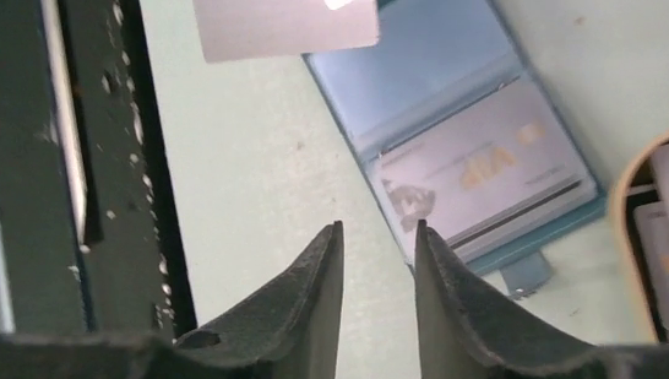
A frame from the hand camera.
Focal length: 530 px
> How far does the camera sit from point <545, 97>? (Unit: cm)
24.7 cm.
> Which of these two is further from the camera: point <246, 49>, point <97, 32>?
Point <97, 32>.
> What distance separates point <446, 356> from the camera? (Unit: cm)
8.1 cm.
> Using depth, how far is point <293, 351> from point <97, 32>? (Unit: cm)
34.4 cm.
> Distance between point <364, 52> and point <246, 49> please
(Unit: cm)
9.3 cm.
